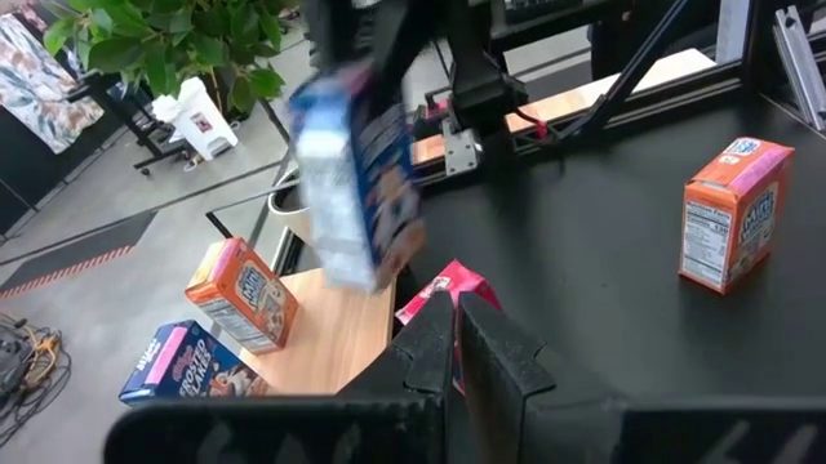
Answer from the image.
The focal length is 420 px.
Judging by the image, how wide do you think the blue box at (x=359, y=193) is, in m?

roughly 0.073 m

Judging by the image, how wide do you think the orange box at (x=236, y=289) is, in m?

roughly 0.079 m

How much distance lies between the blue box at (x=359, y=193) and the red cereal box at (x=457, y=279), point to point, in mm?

roughly 156 mm

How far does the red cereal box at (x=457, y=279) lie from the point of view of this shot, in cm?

roughly 35.7 cm

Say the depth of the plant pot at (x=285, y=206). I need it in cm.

roughly 55.8 cm

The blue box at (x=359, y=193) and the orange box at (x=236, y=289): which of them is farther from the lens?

the orange box

